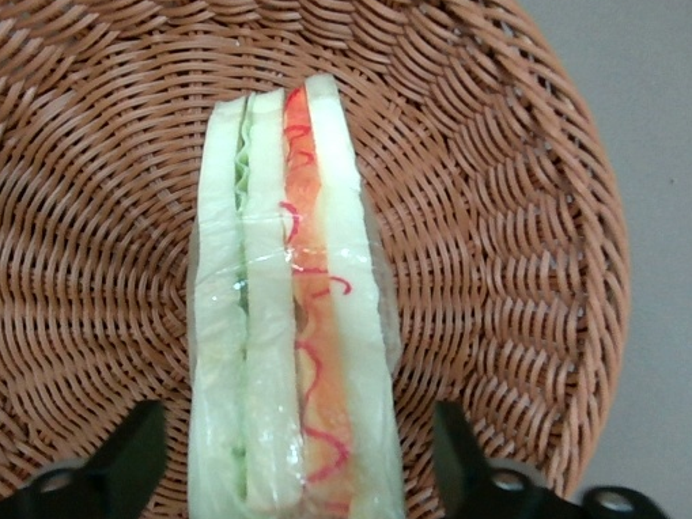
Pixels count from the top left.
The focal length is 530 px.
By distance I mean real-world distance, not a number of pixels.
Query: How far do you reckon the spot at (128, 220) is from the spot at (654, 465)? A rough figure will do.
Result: Estimated: 27 cm.
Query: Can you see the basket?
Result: Yes.
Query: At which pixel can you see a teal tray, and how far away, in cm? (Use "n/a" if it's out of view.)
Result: n/a
